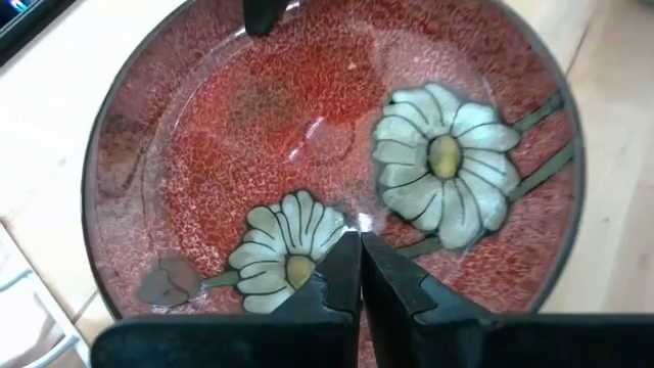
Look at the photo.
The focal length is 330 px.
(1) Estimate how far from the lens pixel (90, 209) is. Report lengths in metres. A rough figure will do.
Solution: 0.15 metres
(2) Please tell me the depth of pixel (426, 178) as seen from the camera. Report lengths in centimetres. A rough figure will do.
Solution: 15 centimetres
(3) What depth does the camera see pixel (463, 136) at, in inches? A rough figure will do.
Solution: 6 inches
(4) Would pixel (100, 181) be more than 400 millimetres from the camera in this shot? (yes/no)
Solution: no
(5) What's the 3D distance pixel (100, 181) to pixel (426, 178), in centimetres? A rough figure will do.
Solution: 15 centimetres
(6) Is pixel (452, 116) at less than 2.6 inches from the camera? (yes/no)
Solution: no
